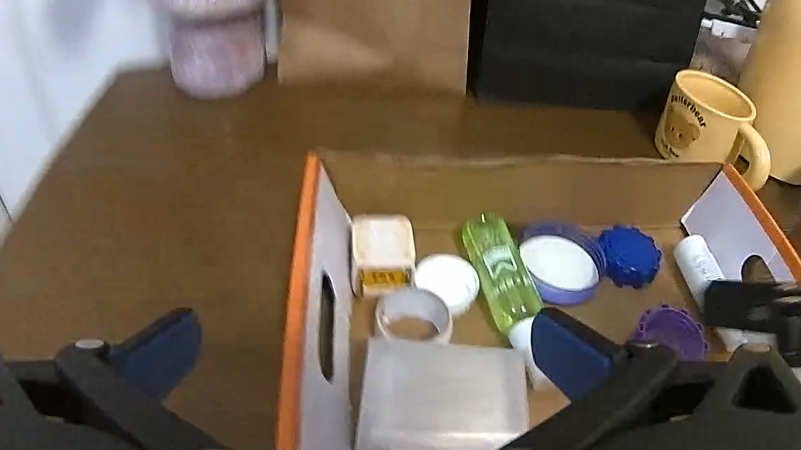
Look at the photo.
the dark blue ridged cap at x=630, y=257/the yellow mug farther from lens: The yellow mug.
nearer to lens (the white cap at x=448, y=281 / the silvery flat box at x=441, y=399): The silvery flat box.
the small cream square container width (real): 4.0 cm.
